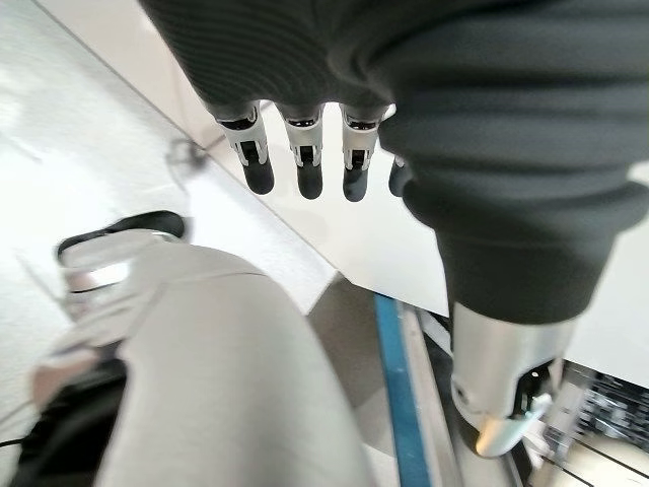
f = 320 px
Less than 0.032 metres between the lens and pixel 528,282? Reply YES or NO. NO
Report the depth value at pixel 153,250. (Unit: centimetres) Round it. approx. 22 centimetres
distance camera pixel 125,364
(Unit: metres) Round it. approx. 0.13 metres
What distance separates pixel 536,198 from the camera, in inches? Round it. approx. 2 inches
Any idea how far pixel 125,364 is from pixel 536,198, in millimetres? approx. 148 millimetres
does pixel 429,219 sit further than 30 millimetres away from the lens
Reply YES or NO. YES
